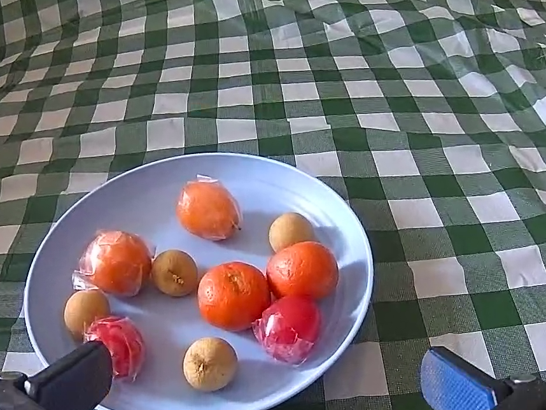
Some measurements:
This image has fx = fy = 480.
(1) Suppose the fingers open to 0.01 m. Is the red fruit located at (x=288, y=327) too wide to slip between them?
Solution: yes
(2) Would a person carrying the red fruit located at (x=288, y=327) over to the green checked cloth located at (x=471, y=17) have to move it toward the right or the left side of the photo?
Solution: right
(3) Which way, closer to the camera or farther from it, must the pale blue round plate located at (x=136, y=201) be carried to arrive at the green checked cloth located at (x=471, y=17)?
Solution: farther
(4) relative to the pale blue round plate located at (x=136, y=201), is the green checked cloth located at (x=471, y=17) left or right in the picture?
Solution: right
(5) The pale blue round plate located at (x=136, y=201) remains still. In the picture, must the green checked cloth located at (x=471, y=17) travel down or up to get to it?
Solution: down
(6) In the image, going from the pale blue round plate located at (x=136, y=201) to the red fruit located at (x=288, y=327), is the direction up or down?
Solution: down
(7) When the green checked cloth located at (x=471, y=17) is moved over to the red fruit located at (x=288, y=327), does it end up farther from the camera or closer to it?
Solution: closer
